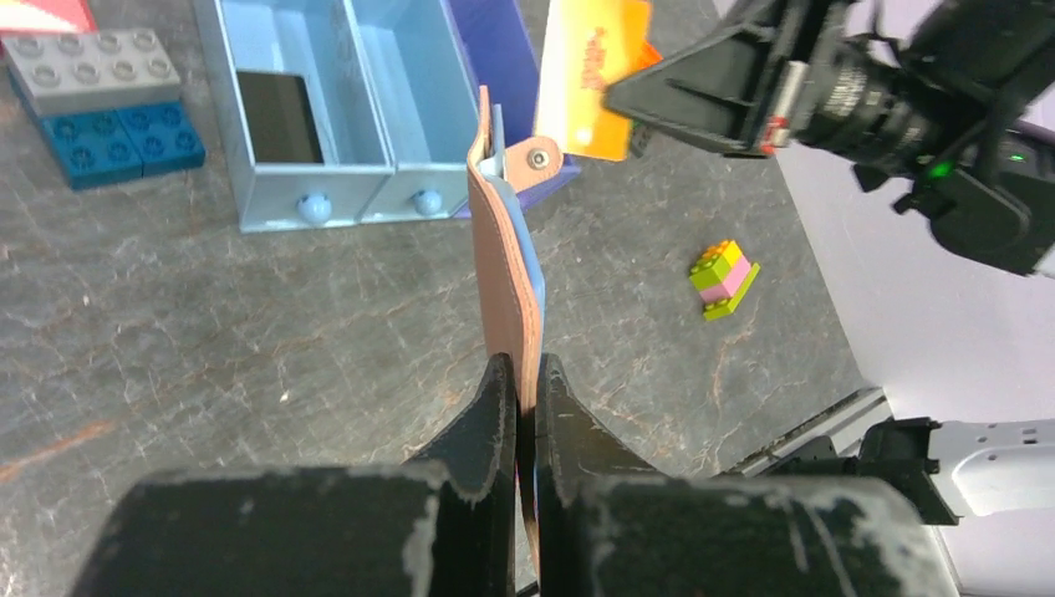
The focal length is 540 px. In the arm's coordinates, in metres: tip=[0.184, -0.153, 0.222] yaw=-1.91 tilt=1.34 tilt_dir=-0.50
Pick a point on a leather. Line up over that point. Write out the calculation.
Leather: at (510, 310)
Going straight down, the gripper lands at: (325, 452)
Offset right in the picture ≈ -0.021 m (measured in the arm's xy plane; from this camera angle, the point appears right of the landing spot)
Offset up in the picture ≈ 0.004 m
Picture right, in the arm's axes = (cos(yaw), sin(yaw)) = (cos(-1.91), sin(-1.91)) = (-0.333, -0.943)
Picture up, in the arm's axes = (-sin(yaw), cos(yaw)) = (0.943, -0.333)
Move = offset right × picture right + offset up × picture up = -0.021 × (-0.333, -0.943) + 0.004 × (0.943, -0.333) = (0.011, 0.018) m
Target = tip + move = (0.184, -0.153) + (0.011, 0.018) = (0.195, -0.135) m
Length of the move = √(0.011² + 0.018²) = 0.021 m
Lined up before the move (within 0.02 m)? 0.021 ≥ 0.02, so no
